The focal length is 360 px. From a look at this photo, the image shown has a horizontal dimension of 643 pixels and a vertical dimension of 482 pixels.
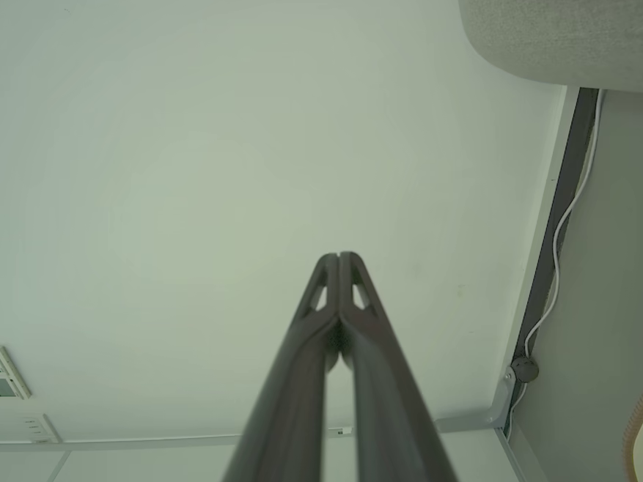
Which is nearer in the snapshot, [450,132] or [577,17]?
[577,17]

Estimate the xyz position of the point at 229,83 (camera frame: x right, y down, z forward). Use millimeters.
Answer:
(-134, -232, 529)

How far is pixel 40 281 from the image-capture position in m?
0.666

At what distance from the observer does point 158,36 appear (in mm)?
492

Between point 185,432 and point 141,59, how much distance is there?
81.4 cm

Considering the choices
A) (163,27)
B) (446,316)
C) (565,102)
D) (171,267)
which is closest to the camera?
(163,27)

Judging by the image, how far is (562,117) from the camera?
0.571m

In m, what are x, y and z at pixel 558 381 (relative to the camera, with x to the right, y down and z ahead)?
(0.478, 0.284, 0.719)

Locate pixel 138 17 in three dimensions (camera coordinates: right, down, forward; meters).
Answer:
(-0.248, -0.302, 0.479)

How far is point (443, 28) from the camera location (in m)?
0.514

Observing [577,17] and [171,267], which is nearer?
[577,17]

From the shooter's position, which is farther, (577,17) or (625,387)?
(625,387)

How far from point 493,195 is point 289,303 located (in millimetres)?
430

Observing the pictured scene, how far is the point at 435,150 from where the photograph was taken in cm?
59.9

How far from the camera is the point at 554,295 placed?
2.328 feet

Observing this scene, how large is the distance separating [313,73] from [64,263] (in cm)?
54.8

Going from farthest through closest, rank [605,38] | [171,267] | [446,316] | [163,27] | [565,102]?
[446,316] → [171,267] → [565,102] → [163,27] → [605,38]

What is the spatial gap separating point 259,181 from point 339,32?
0.256m

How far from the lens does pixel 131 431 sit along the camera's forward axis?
2.857 feet

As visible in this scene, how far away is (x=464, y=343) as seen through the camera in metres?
0.801

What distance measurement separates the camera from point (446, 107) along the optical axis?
567 millimetres

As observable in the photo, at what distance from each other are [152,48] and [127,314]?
1.586 ft

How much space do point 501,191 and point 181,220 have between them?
56.4 cm
